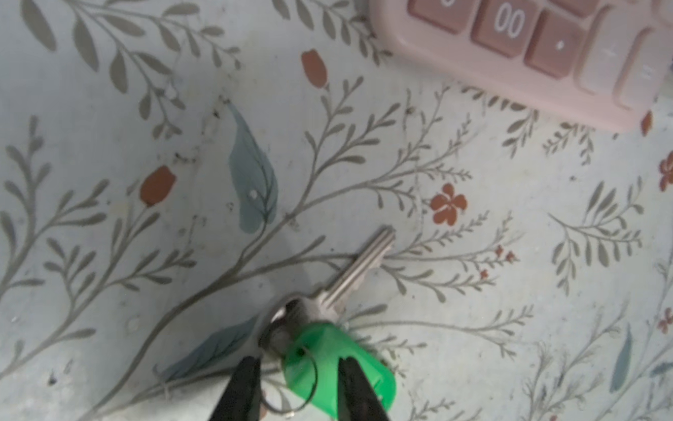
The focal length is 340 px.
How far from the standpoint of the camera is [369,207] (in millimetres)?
109

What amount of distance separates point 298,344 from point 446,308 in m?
0.061

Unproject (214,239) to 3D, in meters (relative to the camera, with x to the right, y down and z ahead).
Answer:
(-0.033, 0.007, 0.090)

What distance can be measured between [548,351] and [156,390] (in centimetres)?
15.9

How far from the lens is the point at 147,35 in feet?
0.235

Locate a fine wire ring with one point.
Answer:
(279, 408)

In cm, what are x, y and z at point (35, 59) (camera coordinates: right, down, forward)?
(-6.4, -3.0, 6.4)

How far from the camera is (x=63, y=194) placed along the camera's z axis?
0.236ft

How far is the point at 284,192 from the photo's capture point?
0.095 metres

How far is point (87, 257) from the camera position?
0.077m

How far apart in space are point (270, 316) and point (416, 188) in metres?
0.059

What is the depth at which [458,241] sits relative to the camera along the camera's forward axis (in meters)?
0.128

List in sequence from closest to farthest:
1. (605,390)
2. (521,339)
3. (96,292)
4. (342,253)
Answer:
(96,292) < (342,253) < (521,339) < (605,390)

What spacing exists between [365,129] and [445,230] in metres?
0.047

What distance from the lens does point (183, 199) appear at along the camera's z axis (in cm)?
8.4

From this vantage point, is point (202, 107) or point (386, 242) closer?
point (202, 107)

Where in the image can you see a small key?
[335, 375]

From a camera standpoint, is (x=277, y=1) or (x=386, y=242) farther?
(x=386, y=242)

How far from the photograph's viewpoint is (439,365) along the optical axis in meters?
0.138
